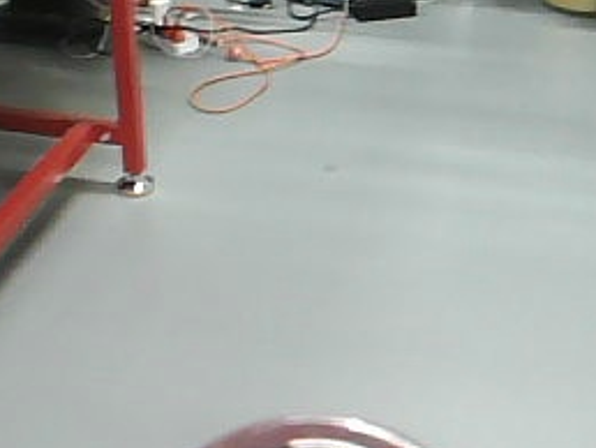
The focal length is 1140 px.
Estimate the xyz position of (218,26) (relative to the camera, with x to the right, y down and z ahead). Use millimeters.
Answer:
(-210, -520, 3050)

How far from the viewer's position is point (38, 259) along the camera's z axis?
212.6 cm

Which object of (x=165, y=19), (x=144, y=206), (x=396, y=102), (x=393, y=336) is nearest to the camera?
(x=393, y=336)

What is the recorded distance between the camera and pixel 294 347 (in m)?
1.90

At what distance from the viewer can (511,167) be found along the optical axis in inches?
95.53

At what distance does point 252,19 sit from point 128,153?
916 mm

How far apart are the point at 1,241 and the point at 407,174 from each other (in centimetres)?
85.5

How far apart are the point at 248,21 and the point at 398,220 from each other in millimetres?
1066

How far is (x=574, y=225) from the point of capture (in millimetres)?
2228

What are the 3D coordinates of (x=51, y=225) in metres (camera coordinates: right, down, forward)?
(-0.478, 0.003, 2.228)

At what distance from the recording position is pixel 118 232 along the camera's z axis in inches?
87.04

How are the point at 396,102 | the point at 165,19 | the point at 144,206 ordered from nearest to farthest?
the point at 144,206 → the point at 396,102 → the point at 165,19

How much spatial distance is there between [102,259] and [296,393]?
0.53m

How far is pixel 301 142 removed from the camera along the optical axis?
2526 millimetres

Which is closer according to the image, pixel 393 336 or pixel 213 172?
pixel 393 336

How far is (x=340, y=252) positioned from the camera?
214.8 cm

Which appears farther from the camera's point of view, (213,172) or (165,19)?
(165,19)

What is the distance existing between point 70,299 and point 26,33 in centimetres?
120.5

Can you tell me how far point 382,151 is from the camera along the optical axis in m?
2.50

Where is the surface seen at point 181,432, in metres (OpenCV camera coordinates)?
(-0.177, 0.318, 1.718)

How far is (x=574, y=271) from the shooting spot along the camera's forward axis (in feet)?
6.87

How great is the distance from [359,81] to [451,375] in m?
1.13

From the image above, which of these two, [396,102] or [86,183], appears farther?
[396,102]
